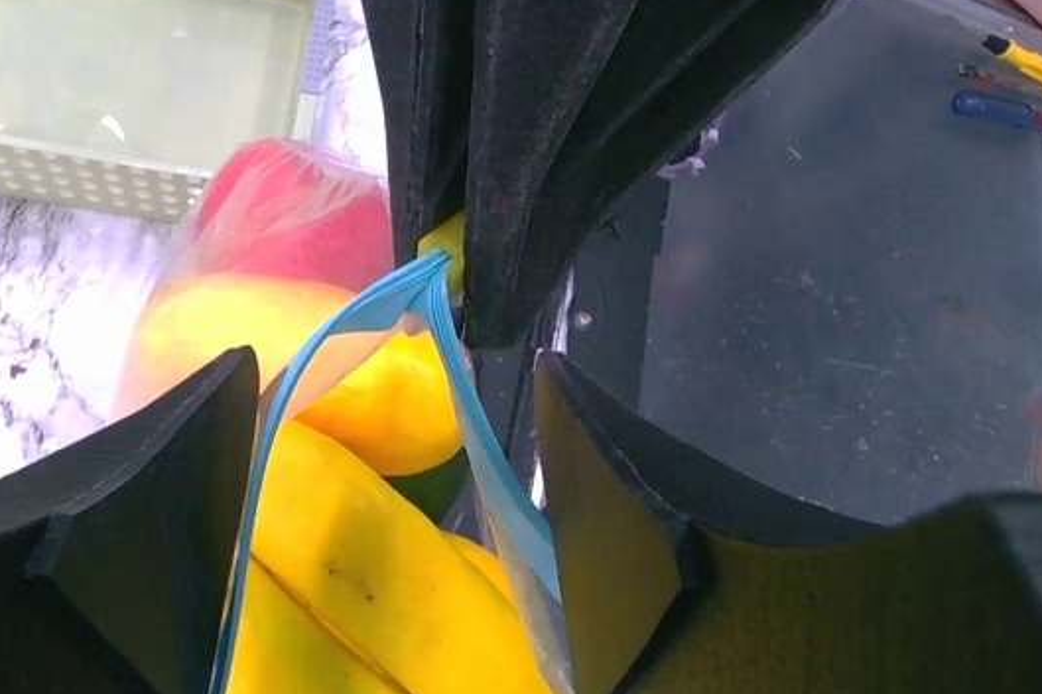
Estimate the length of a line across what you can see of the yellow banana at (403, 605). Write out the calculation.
Real span ≈ 3.5 cm
Endpoints: (361, 654), (454, 547)
Span in pixels = √((454 − 361)² + (654 − 547)²) = 142 px
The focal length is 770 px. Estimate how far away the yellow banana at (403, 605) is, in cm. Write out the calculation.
Depth = focal length × real span ÷ span in pixels = 770 × 3.5 ÷ 142 = 19.0 cm
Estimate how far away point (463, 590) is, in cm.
20.0
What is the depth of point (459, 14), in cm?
9.4
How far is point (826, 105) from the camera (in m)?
0.668
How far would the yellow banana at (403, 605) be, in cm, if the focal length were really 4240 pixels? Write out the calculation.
Depth = focal length × real span ÷ span in pixels = 4240 × 3.5 ÷ 142 = 104.5 cm
